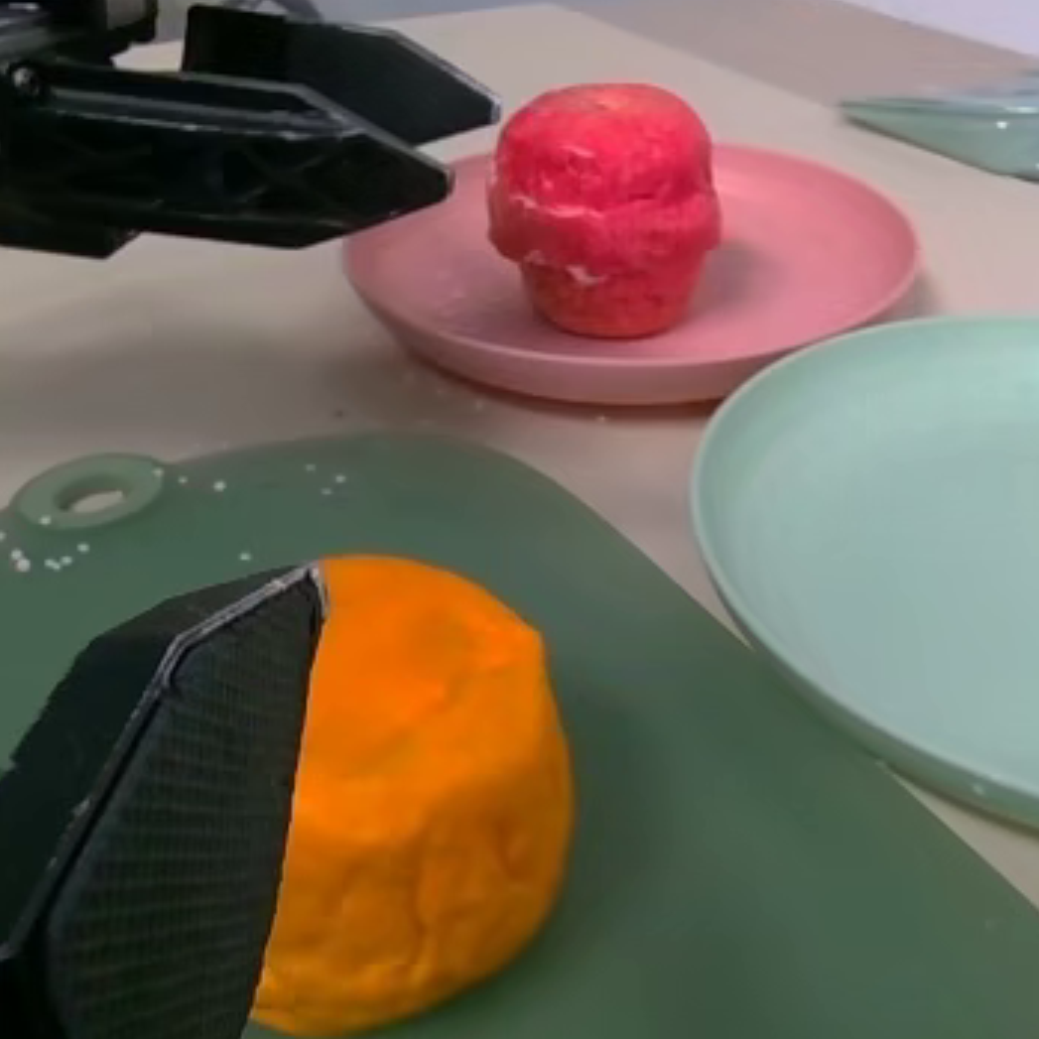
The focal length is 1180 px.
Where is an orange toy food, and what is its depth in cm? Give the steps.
Location: (433, 811)
Endpoints: (397, 1020), (467, 582)
Size in pixels = √((467 - 397)² + (1020 - 582)²) = 444 px
Real size ≈ 6.6 cm
Distance = focal length × real size / size in pixels = 1180 × 6.6 / 444 = 17.5 cm
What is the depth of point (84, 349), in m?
0.38
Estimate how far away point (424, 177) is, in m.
0.25
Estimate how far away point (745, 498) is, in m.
0.30
